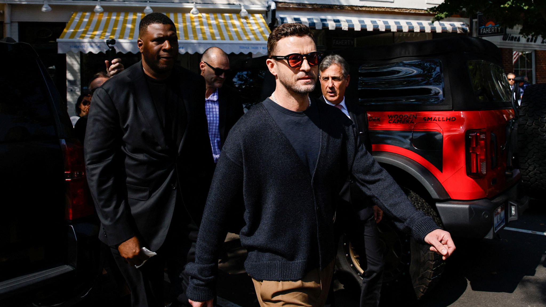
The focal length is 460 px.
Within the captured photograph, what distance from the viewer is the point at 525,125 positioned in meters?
5.78

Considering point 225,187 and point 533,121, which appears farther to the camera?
point 533,121

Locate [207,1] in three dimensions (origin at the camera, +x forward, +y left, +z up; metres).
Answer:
(11.09, 1.58, 3.63)

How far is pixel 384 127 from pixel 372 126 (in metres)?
0.15

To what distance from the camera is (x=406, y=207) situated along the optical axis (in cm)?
209

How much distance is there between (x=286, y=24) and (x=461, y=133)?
210 cm

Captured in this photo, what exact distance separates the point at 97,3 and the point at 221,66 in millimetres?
7344

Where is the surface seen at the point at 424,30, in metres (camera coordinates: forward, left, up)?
(12.56, -4.09, 3.34)

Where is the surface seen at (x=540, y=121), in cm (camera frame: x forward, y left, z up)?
(568, -327, 39)

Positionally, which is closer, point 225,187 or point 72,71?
point 225,187

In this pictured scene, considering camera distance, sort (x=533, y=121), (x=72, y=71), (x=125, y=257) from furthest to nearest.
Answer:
(x=72, y=71) > (x=533, y=121) > (x=125, y=257)

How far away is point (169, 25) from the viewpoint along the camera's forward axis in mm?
2746

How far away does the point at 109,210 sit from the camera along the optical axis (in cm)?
248

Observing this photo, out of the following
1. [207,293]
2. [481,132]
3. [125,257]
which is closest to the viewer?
[207,293]

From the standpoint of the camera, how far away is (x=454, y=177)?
362 cm

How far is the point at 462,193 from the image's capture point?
3.60 metres

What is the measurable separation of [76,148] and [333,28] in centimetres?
1000

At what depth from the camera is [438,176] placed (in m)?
3.68

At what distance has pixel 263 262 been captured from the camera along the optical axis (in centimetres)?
199

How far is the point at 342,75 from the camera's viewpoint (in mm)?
3598

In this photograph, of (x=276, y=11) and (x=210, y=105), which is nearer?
(x=210, y=105)

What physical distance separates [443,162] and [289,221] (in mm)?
2112

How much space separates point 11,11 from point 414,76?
9750 mm
